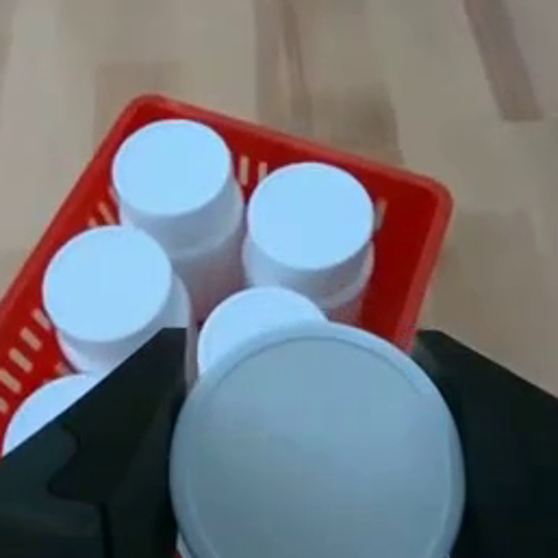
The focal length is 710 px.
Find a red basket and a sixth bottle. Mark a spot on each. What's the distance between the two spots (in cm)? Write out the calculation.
Red basket: at (411, 226), depth ≈ 21.9 cm
Sixth bottle: at (318, 467), depth ≈ 8.2 cm
Offset in the image plane ≈ 5.4 cm
Depth offset = 21.9 − 8.2 = 13.7 cm
Straight-line distance = √(offset in the image plane² + depth offset²) = √(5.4² + 13.7²) = 14.7 cm
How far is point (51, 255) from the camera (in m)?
0.214
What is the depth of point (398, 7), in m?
0.338
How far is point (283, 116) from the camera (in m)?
0.308
